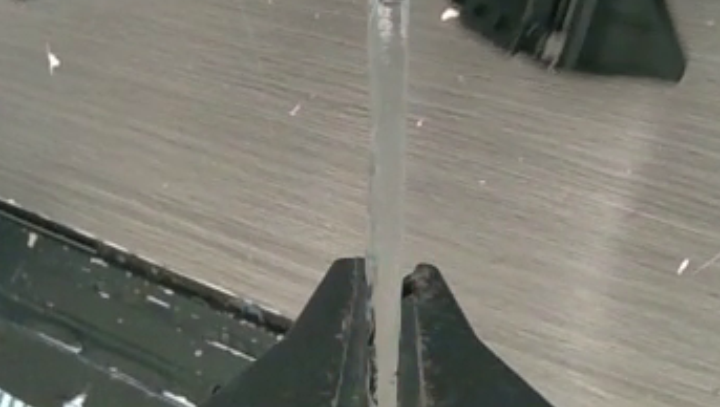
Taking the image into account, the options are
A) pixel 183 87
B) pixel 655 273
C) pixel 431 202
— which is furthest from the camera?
pixel 183 87

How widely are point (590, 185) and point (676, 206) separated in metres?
0.044

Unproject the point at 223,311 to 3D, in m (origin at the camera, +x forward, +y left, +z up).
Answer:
(0.545, 0.080, -0.063)

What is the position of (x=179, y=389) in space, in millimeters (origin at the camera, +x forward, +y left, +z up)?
(549, 106, -110)

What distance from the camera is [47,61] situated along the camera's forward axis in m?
0.614

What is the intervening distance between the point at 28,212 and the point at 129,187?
3.23 inches

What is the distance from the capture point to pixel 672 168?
44.5cm

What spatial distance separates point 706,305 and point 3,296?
0.437 m

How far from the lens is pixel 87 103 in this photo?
1.958ft

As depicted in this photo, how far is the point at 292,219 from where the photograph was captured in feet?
1.734

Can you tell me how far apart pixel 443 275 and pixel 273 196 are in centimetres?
11.4

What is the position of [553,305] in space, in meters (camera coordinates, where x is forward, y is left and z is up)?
(0.464, -0.099, -0.052)

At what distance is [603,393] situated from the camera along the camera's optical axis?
0.450 meters

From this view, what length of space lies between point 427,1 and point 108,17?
0.222 metres

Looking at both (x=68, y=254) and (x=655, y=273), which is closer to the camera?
(x=655, y=273)

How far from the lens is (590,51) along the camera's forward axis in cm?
36.4

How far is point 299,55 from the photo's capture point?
536mm

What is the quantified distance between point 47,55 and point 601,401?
418mm

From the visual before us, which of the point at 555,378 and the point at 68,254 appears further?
the point at 68,254

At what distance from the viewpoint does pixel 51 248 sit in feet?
1.958

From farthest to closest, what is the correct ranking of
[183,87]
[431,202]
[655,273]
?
[183,87]
[431,202]
[655,273]

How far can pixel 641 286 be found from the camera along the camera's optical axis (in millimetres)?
447
